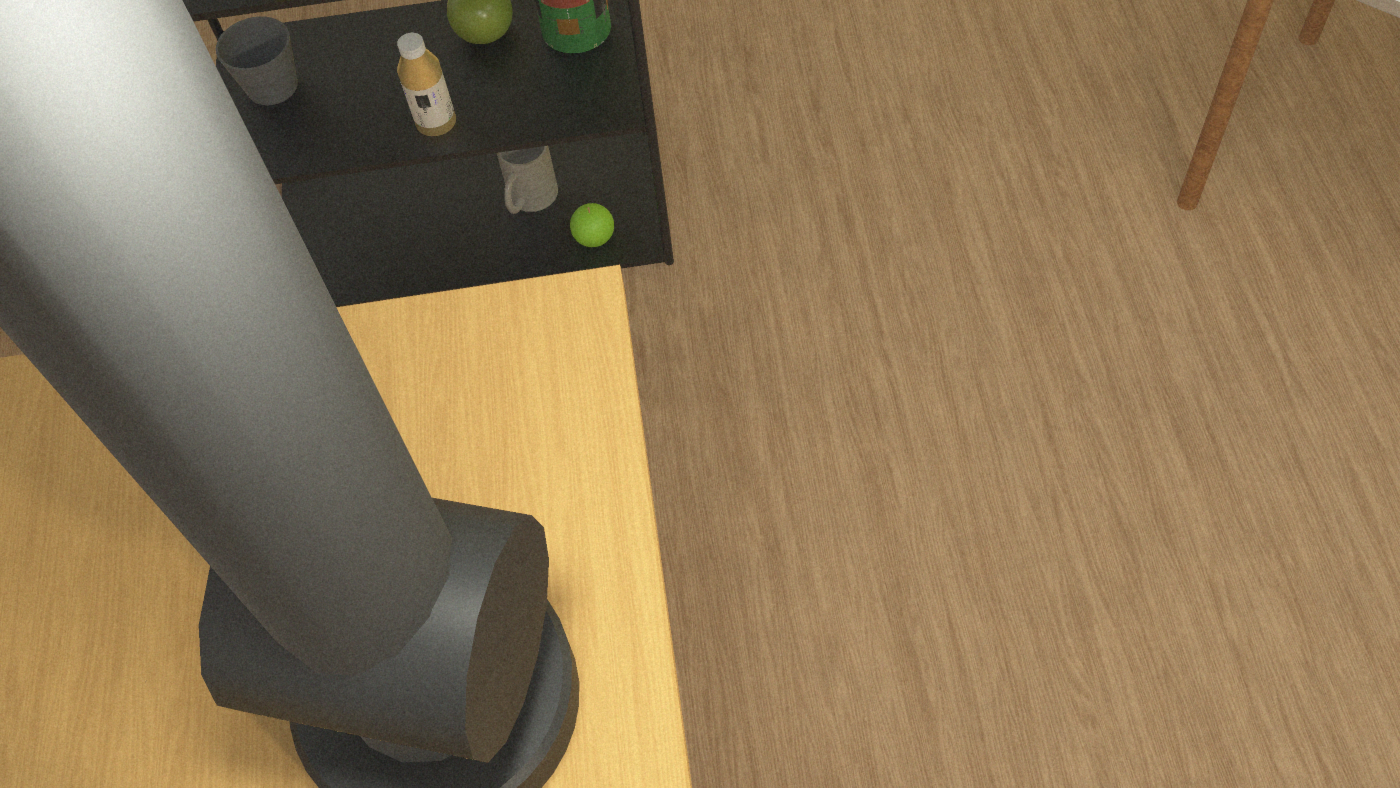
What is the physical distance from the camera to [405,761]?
2.197ft

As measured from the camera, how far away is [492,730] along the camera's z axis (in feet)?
1.986

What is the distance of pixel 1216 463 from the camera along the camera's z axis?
5.651 ft

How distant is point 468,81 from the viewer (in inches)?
69.50

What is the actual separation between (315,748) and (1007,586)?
3.689ft

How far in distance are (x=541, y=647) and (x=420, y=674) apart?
0.140 m

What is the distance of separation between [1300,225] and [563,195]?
1021 millimetres

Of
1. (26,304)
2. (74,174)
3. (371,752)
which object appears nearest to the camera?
(74,174)

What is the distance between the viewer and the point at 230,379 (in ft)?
1.282

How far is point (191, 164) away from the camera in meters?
0.339

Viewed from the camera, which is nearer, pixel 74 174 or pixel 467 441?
pixel 74 174

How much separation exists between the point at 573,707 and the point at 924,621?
1002 millimetres

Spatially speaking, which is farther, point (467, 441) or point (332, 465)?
point (467, 441)

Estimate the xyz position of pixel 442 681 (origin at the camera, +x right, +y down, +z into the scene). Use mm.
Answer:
(-103, 115, 560)

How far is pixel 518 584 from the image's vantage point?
610 mm

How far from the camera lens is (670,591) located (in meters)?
1.680

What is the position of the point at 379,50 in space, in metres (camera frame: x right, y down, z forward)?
(-0.415, -0.444, 1.805)

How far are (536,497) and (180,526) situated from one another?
1.053 feet

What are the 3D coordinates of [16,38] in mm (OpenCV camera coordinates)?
(-138, -72, 282)

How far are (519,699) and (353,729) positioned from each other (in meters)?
0.082

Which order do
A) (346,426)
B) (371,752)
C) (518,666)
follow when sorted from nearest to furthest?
(346,426) → (518,666) → (371,752)

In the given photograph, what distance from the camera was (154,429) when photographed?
1.304 feet
